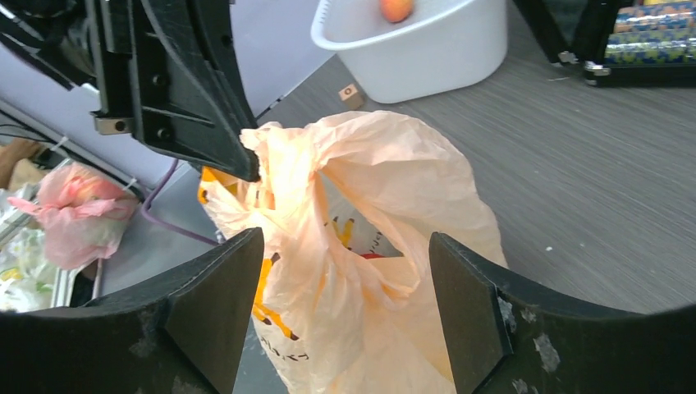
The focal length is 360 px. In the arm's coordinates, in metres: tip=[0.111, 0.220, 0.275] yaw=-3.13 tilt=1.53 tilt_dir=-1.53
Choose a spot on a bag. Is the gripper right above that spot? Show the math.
Bag: at (386, 180)
Where the gripper would land: (475, 362)
Offset right in the image ≈ 0.012 m (measured parallel to the ground, though from here the point appears left of the landing spot)
Offset up in the image ≈ 0.042 m
Image right, in the arm's axes = (cos(yaw), sin(yaw)) = (cos(-3.13), sin(-3.13)) = (-1.000, -0.012)
Image up, in the arm's axes = (-sin(yaw), cos(yaw)) = (0.012, -1.000)
Move = offset right * image right + offset up * image up = 0.012 * (-1.000, -0.012) + 0.042 * (0.012, -1.000) = (-0.011, -0.042) m
New position = tip + move = (0.111, 0.220) + (-0.011, -0.042) = (0.100, 0.178) m
Length of the move = sqrt((-0.011)^2 + (-0.042)^2) = 0.043 m
Lined up (within 0.02 m)? 0.043 >= 0.02, so no
